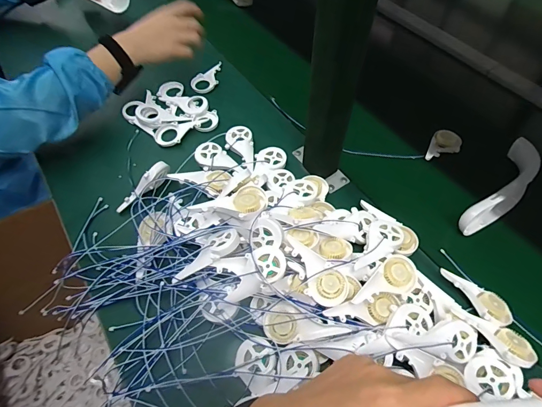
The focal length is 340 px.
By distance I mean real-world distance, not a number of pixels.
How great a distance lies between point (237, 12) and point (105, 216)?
2.535 feet

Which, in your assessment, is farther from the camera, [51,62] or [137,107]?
[137,107]

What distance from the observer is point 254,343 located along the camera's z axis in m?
0.376

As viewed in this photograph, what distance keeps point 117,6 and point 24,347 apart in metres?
0.857

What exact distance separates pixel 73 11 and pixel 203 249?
0.782 meters

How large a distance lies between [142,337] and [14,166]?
50.9 centimetres

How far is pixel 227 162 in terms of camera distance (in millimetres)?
544

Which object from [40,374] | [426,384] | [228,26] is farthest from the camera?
[228,26]

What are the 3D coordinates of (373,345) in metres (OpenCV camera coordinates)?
(0.108, 0.148, 0.351)

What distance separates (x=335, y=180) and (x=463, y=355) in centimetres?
27.8

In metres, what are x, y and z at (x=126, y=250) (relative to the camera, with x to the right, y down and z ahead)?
(-0.189, 0.062, 0.446)

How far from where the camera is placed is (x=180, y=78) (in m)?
0.637

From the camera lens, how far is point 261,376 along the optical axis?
0.355 meters

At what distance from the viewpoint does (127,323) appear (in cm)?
40.8

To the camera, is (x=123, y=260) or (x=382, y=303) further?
(x=123, y=260)

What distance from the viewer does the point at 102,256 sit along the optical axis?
45.2 cm

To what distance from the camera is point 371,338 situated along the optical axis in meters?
0.357

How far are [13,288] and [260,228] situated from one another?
2.250 feet

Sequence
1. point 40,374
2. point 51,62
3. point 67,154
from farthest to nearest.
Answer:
point 40,374
point 67,154
point 51,62

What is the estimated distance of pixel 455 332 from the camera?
35.3cm

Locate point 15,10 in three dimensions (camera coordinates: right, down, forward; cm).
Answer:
(-55.2, -41.6, 74.1)

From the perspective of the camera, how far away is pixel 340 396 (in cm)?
22.5

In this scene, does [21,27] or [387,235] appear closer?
[387,235]
